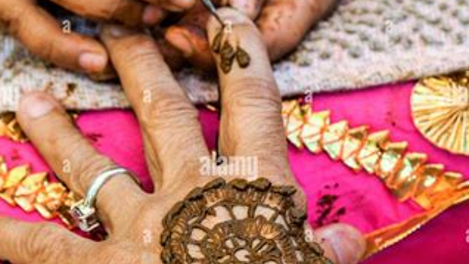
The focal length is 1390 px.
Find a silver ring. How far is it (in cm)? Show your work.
Position in the image: (90, 198)
Edge pixels: (78, 227), (118, 167)
Apparent span = sqrt((118 - 78)**2 + (227 - 167)**2) = 72 px
Real span ~ 2.0 cm
Distance from the camera = focal length * real span / apparent span = 1390 * 2.0 / 72 = 38.6 cm
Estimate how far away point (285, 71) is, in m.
0.418
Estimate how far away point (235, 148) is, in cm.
38.5
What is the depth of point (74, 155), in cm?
39.4
